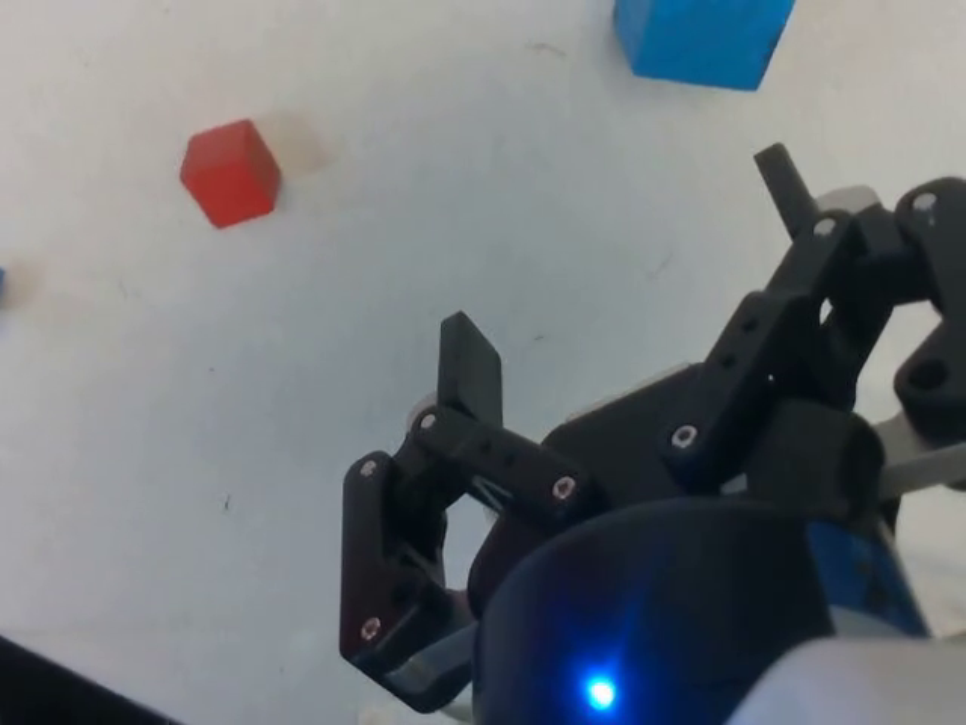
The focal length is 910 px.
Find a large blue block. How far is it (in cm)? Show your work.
Position in the image: (702, 37)
Edges: (621, 46), (776, 46)
Apparent span = 776 − 621 = 155 px
Physical span ≈ 5.5 cm
Depth = focal length × physical span / apparent span = 910 × 5.5 / 155 = 32.3 cm
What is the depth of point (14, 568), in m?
0.599
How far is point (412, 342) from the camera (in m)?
0.483
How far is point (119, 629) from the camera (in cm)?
66.1
